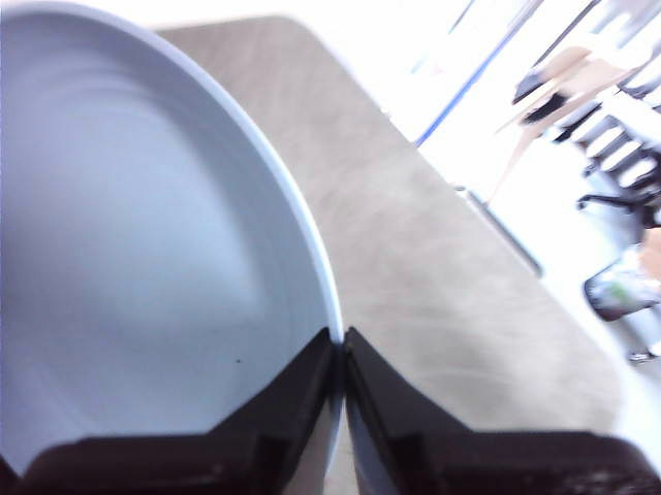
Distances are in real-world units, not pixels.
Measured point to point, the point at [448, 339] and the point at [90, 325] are 18.4 in apart.
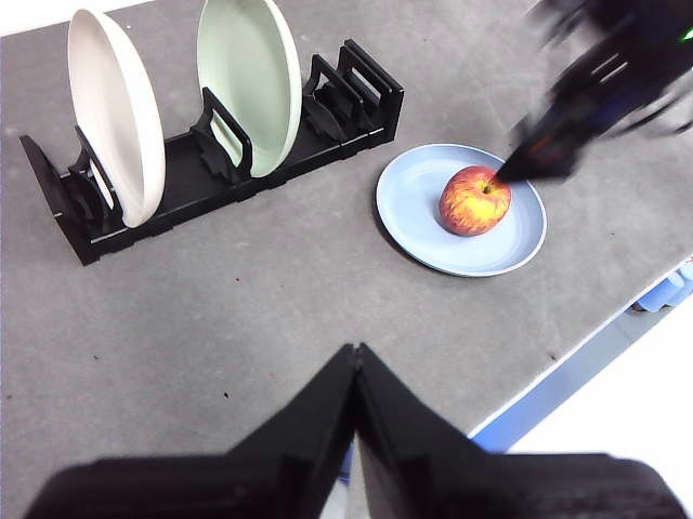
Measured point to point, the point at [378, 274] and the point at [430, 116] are 10.8 in apart.
